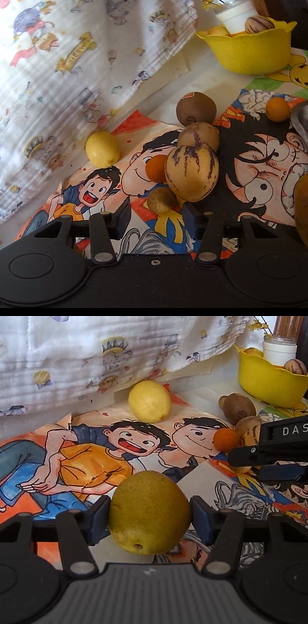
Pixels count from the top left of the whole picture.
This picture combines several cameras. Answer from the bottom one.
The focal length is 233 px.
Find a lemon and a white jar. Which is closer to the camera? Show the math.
Lemon: at (150, 400), depth ≈ 29.1 cm
White jar: at (279, 350), depth ≈ 41.3 cm
Depths: 29.1 < 41.3
Closer: lemon
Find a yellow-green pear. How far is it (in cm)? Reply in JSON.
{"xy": [150, 512], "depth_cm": 12.3}
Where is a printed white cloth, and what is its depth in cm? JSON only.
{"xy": [55, 320], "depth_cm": 16.0}
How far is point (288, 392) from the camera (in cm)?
42.9
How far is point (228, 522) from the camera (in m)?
0.09
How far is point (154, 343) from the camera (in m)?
0.26
